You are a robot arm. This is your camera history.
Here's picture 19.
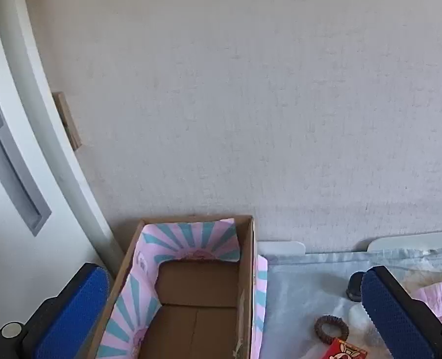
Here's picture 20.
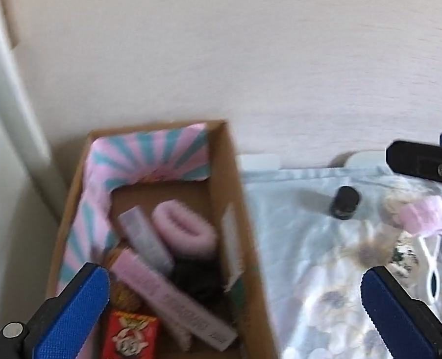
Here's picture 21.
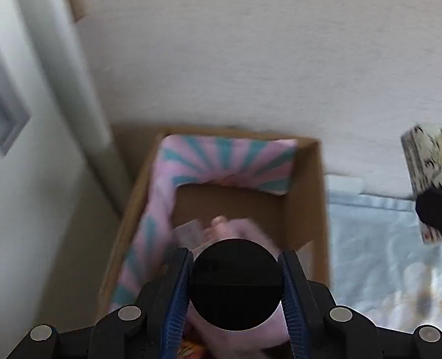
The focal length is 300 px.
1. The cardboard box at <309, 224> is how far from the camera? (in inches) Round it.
Looks like 12 in.
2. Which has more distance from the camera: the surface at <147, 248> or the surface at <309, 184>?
I'd go with the surface at <309, 184>.
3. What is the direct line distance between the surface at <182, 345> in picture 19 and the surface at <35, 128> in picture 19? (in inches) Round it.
I get 13 in.
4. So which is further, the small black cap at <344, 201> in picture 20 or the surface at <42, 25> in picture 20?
My answer is the small black cap at <344, 201> in picture 20.
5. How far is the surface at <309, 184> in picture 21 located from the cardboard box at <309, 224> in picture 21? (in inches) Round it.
Straight line: 2 in.
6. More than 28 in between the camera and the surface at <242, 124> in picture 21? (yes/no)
No
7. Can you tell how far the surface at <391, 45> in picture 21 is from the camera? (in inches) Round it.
Its depth is about 8 in.
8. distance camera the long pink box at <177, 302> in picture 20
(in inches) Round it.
Estimated at 10 in.
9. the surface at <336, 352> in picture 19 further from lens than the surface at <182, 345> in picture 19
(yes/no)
No
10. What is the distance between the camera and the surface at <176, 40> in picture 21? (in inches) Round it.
Somewhere near 10 in.
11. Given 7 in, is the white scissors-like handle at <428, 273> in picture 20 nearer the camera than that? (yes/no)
No
